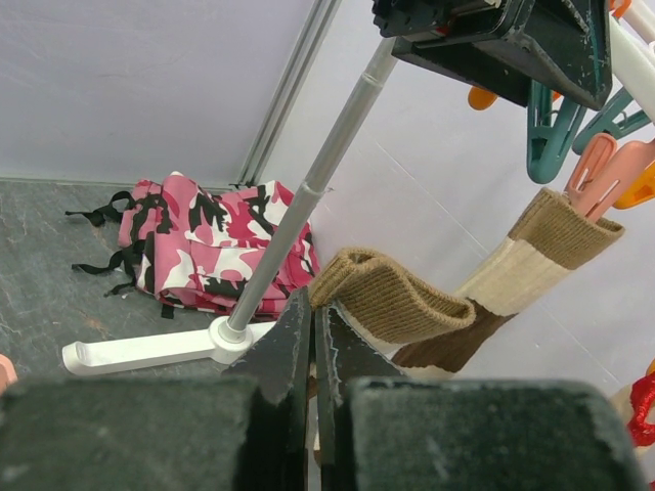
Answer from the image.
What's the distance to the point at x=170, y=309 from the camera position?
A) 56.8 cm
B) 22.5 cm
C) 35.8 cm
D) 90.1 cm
A
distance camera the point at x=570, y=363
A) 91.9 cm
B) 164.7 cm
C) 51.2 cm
C
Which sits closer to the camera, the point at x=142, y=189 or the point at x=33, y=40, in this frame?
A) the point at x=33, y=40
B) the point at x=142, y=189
A
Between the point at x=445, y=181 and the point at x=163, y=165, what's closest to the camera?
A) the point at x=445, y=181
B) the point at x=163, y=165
A
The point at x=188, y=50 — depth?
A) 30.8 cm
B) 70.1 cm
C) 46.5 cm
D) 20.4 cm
B
